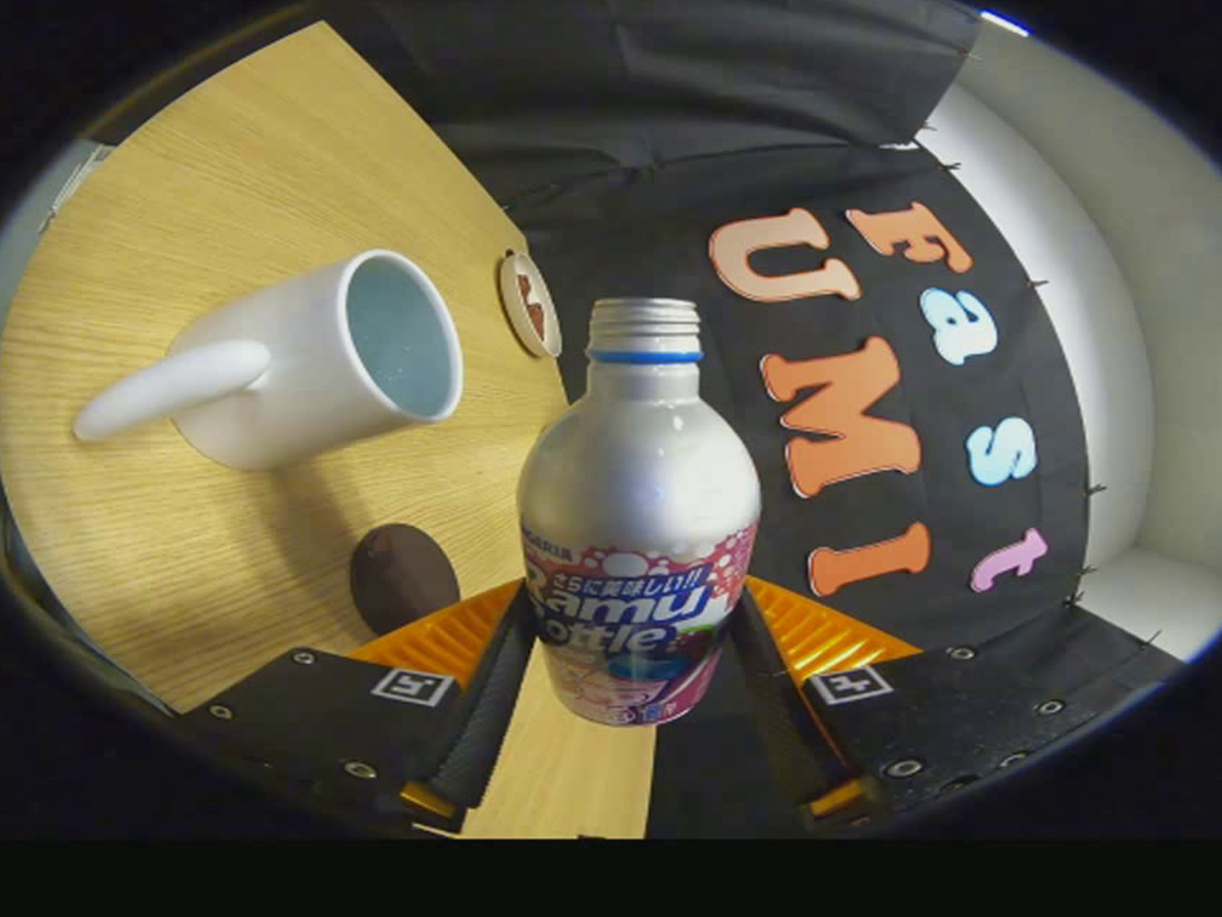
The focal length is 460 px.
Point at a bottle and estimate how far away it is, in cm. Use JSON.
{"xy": [638, 517], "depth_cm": 10.0}
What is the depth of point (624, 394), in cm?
11.0
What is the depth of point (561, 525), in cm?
10.5
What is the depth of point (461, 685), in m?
0.077
